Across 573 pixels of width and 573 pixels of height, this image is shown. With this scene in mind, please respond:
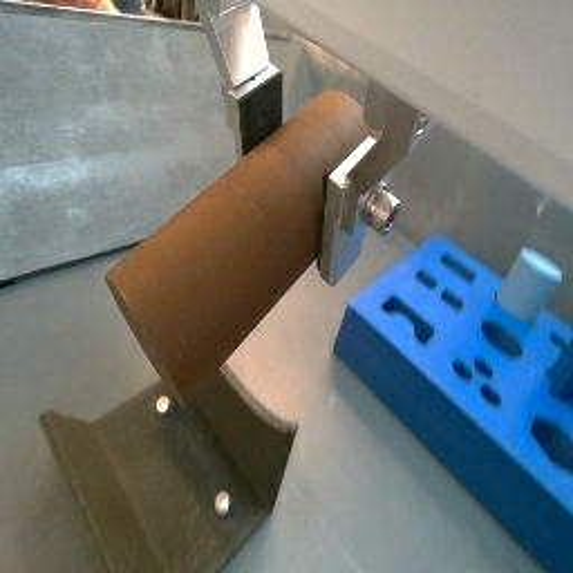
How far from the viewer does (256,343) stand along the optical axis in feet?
1.16

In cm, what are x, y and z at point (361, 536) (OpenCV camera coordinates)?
(6.0, 13.7, 25.4)

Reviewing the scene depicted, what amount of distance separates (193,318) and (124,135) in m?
0.37

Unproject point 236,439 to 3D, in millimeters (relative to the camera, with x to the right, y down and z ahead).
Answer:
(-32, 83, 251)

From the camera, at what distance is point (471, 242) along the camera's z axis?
51.5 cm

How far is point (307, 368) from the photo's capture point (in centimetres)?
34.7

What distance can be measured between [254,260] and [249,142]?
49mm

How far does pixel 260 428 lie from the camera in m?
0.23

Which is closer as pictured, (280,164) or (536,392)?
(280,164)

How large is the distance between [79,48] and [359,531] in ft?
1.51

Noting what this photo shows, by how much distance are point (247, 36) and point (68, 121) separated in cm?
32.5

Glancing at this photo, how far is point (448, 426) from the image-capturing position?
29.7 cm

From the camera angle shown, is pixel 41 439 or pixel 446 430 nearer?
pixel 41 439

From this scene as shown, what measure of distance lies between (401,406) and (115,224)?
0.33 metres

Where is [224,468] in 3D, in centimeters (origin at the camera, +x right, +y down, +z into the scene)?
(-4.0, 10.0, 25.5)

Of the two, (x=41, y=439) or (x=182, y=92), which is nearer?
(x=41, y=439)

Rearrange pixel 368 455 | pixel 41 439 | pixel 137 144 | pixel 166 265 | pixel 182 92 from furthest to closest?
1. pixel 182 92
2. pixel 137 144
3. pixel 368 455
4. pixel 41 439
5. pixel 166 265

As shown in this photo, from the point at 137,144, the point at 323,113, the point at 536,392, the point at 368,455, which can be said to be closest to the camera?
the point at 323,113

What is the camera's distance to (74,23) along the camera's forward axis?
0.39 metres

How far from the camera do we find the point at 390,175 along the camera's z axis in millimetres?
581

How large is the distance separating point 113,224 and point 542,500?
43.6 cm

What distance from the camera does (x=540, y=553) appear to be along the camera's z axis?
267 millimetres

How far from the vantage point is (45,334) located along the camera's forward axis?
0.30m
